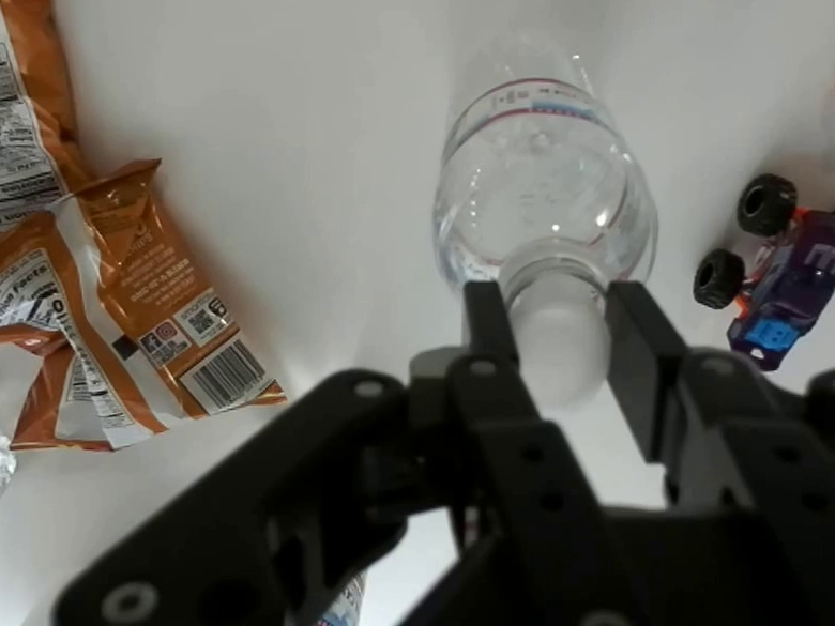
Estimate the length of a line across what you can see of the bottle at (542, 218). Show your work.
True size: about 6.1 cm
Opposite edges: (443, 273), (638, 166)
Size in the image = sqrt((638 - 443)^2 + (273 - 166)^2) = 222 px
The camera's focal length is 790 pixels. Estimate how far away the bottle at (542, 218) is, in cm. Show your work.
Depth = focal length * true size / size in the image = 790 * 6.1 / 222 = 21.7 cm
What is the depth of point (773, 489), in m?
0.09
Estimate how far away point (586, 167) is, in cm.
21.0
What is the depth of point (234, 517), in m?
0.09
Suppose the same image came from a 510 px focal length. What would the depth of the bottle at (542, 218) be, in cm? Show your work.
Depth = focal length * true size / size in the image = 510 * 6.1 / 222 = 14.0 cm
